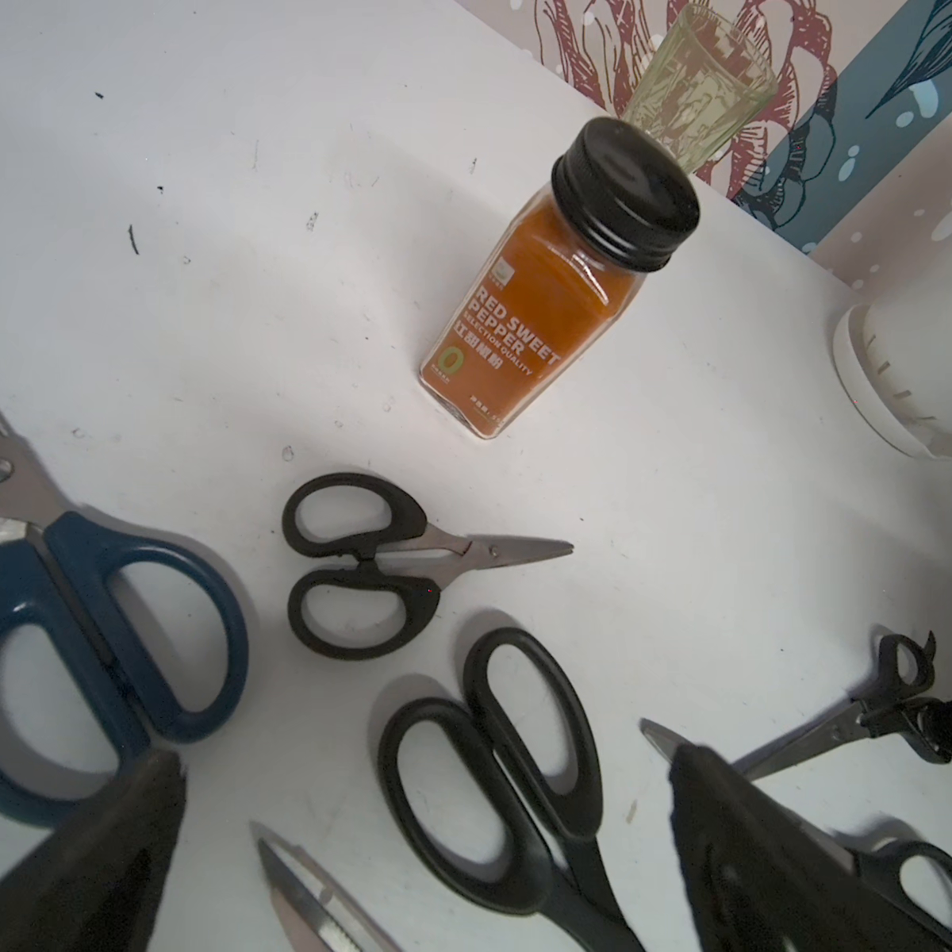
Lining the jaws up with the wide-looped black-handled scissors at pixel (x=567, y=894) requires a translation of four centimetres to the right and nine centimetres down.
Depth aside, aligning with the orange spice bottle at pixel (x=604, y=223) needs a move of five centimetres to the right and eight centimetres up.
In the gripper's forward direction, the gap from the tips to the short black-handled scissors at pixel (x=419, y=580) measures nine centimetres.
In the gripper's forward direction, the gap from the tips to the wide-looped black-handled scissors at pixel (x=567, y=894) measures three centimetres.
